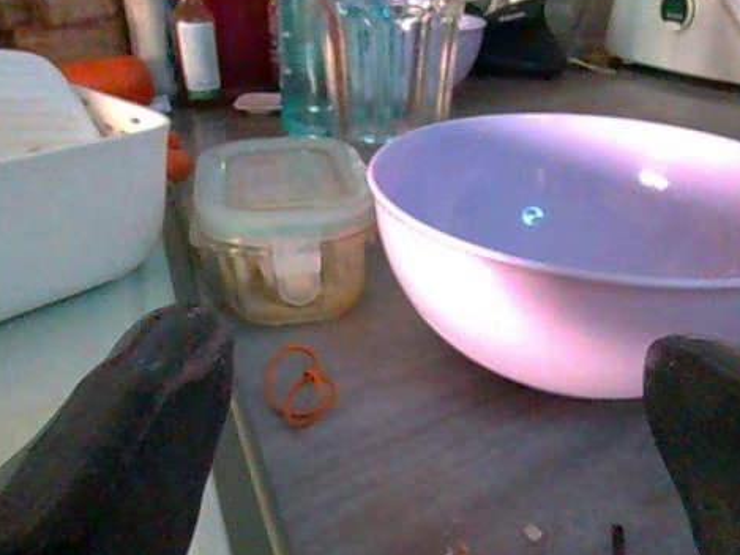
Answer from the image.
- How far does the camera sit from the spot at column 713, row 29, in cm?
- 57.7 centimeters
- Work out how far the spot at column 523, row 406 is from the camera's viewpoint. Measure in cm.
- 20.2 centimeters
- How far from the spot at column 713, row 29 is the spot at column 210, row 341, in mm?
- 637 millimeters
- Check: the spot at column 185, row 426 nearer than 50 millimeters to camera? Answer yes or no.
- no
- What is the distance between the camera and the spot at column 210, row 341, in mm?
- 88 millimeters
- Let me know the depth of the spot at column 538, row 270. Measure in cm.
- 15.2 centimeters
